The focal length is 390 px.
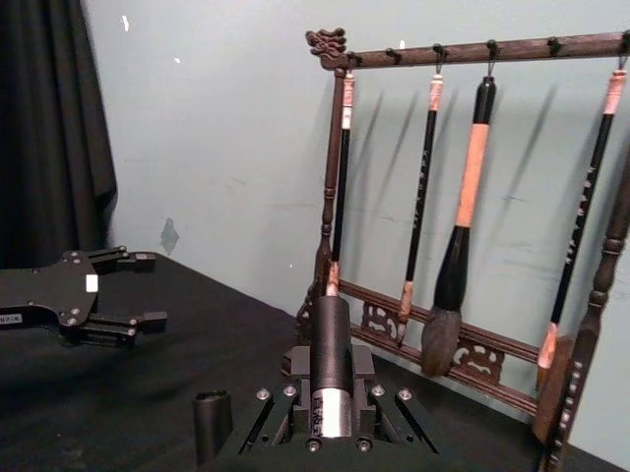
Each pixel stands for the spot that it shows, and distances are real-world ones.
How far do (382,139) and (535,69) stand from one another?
158 mm

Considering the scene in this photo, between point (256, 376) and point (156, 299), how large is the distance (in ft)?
0.842

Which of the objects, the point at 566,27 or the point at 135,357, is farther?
the point at 135,357

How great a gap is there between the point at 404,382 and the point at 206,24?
585 mm

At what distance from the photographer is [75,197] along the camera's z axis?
0.854m

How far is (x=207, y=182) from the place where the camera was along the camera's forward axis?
0.666m

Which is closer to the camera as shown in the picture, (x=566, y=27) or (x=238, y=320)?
(x=566, y=27)

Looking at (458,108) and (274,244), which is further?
(274,244)

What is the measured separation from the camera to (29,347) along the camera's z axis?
1.484 feet

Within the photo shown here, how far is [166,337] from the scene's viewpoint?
49.3 centimetres

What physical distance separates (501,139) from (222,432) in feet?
1.081

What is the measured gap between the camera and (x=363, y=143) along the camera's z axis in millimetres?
451

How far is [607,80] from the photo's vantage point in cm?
29.8

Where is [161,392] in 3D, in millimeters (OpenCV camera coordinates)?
(-153, 159, 391)

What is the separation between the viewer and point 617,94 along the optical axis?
9.74 inches

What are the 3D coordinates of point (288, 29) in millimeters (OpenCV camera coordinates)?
(-31, -268, 497)

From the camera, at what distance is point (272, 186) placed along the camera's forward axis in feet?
1.854

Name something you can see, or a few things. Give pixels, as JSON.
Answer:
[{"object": "water-based marker", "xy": [332, 365]}]
